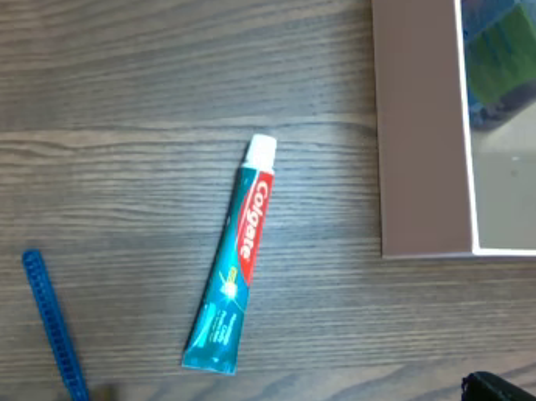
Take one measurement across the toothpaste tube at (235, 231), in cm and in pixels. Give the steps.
Physical size ≈ 14.5 cm
Endpoints: (208, 370), (255, 134)
Size in pixels = √((255 - 208)² + (370 - 134)²) = 241 px
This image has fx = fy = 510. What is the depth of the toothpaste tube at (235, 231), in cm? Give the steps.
Distance = focal length × physical size / size in pixels = 510 × 14.5 / 241 = 30.7 cm
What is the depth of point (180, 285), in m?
0.315
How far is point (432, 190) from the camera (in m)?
0.260
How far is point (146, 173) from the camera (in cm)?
32.2
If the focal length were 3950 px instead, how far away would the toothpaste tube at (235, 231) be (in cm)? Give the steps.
Distance = focal length × physical size / size in pixels = 3950 × 14.5 / 241 = 237.7 cm
